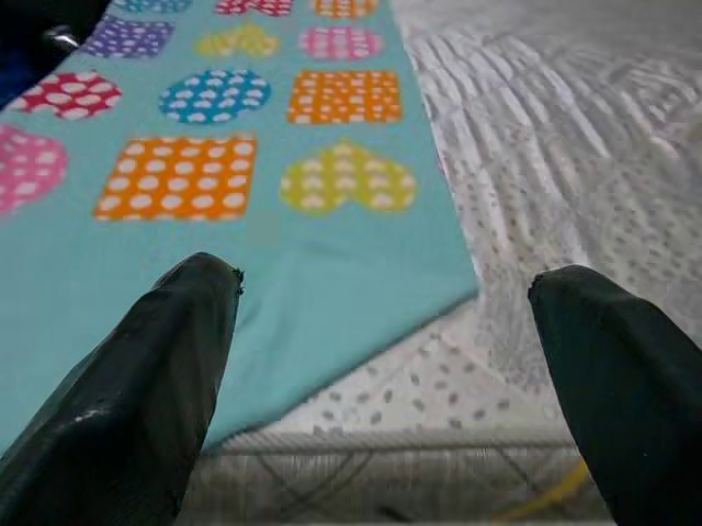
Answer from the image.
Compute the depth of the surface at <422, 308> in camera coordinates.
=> 0.322 m
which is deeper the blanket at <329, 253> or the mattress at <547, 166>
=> the mattress
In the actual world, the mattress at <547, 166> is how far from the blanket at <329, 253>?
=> 0.260 m
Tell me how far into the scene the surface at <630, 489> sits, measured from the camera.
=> 0.070 m
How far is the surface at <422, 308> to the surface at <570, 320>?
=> 0.236 m
